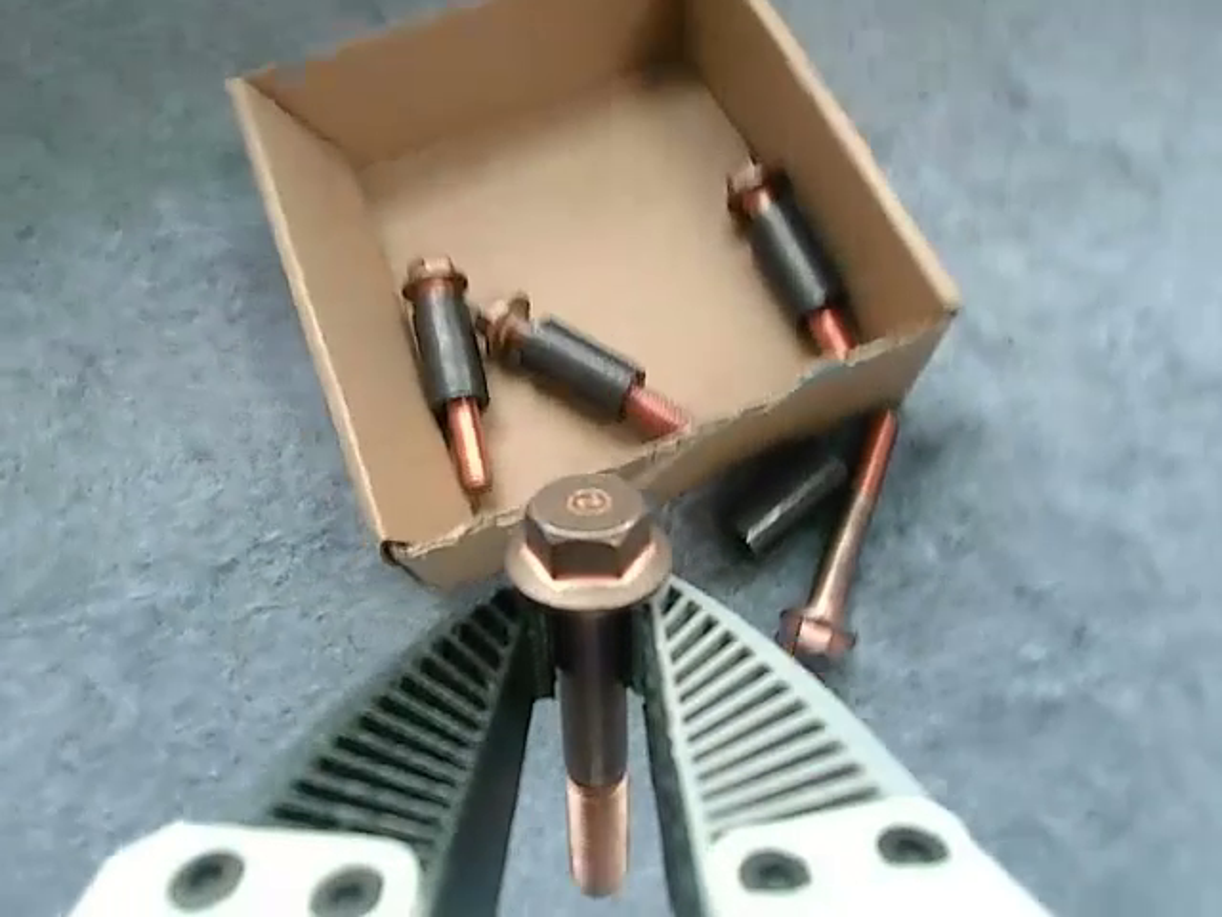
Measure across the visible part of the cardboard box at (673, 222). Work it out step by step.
Physical span ≈ 15.4 cm
Opposite edges: (310, 343), (870, 157)
Apparent span = √((870 − 310)² + (343 − 157)²) = 590 px
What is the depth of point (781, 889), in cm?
7.5
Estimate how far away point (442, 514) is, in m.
0.232
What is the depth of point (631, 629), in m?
0.118
